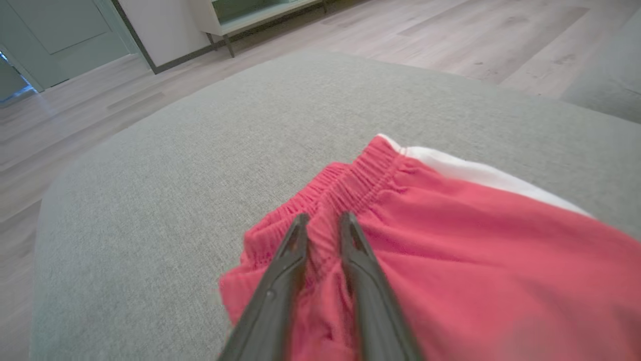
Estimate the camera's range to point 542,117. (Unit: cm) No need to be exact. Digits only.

19

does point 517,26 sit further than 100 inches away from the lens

No.

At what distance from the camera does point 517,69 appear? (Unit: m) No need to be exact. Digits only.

0.97

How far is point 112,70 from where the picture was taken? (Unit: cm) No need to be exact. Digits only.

206

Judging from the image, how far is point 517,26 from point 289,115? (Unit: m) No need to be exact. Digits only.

1.70

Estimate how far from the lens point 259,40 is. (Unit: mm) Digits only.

1801

